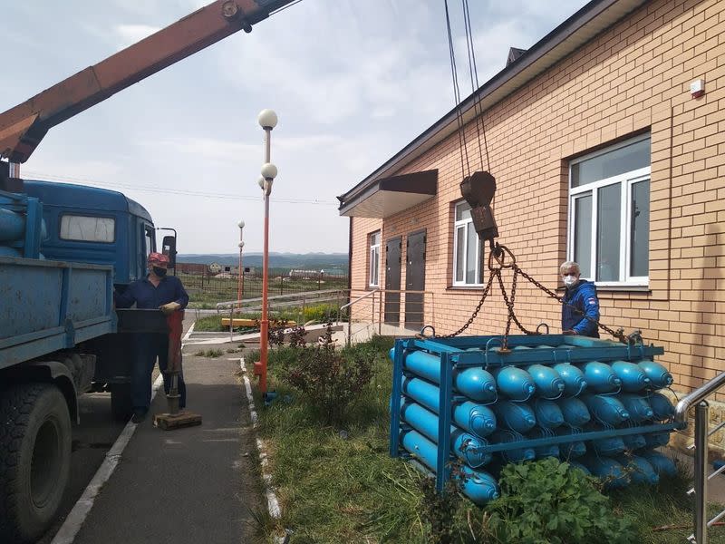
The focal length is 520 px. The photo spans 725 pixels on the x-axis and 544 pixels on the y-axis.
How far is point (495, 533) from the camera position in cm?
293

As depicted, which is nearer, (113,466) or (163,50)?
(113,466)

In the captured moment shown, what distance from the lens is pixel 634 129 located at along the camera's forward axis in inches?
214

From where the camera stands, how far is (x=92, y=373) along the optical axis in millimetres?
4980

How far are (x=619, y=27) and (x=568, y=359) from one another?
406 cm

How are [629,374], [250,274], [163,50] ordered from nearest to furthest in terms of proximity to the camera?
1. [629,374]
2. [163,50]
3. [250,274]

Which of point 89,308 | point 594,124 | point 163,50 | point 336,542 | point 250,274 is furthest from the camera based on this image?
point 250,274

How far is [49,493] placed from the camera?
11.6 ft

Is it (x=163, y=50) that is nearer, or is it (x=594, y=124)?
(x=594, y=124)

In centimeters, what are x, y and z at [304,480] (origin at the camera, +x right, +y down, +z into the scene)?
(-47, 172, 426)

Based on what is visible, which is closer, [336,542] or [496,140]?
[336,542]

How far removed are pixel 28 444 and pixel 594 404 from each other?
3789mm

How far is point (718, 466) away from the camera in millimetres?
4359

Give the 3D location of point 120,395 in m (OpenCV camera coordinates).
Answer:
(-2.89, 1.47, 6.18)

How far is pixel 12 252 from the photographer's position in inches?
176

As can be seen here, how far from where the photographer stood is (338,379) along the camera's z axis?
579 cm

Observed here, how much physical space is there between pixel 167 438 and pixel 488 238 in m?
4.08

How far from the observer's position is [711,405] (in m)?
4.42

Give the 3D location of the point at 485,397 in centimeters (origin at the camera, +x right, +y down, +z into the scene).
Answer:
(82, 83, 345)

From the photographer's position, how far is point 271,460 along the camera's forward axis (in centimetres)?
479

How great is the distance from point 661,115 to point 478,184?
237 cm

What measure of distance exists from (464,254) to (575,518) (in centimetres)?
714

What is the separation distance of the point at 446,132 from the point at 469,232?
1.98m
